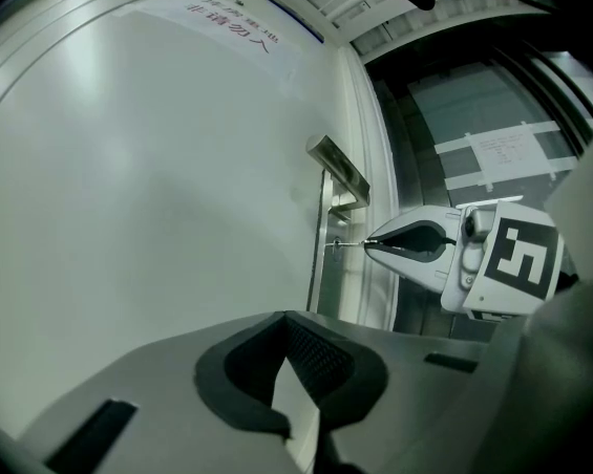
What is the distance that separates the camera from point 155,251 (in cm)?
9.3

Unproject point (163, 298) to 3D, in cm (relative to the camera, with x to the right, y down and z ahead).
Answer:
(-10.1, 4.8, 9.3)

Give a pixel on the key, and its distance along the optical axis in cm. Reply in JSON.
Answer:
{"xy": [369, 241], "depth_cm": 19.1}

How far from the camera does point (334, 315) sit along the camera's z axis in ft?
0.732

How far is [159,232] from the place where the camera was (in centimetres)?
9.5

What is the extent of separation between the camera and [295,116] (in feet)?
0.693

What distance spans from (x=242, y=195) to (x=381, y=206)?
10.90 inches

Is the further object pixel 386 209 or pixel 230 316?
pixel 386 209

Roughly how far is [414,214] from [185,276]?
9.60 inches

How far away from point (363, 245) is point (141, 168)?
0.246 m

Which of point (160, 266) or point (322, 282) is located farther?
point (322, 282)

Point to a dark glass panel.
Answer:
(483, 147)

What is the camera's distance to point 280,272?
0.174 m

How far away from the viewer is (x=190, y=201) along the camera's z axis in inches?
4.45

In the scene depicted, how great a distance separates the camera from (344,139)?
314 mm

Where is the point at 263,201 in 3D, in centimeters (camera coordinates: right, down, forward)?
(-3.5, -3.8, 16.5)

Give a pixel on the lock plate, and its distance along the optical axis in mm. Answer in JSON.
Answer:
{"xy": [322, 277], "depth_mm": 209}

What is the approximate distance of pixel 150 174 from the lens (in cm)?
9.0

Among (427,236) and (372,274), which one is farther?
(372,274)

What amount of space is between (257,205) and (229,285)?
0.279 feet
